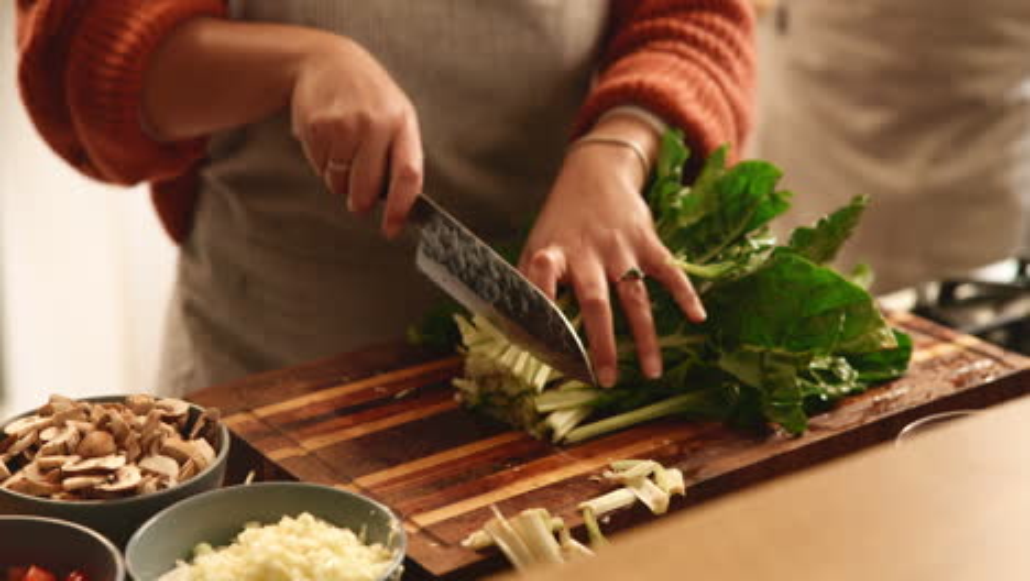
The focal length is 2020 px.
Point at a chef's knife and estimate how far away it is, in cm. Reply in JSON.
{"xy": [496, 291], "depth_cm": 128.0}
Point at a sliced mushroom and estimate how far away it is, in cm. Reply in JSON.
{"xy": [95, 465], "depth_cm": 114.0}
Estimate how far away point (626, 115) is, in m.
1.45
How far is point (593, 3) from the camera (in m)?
1.53
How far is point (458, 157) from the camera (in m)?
1.52
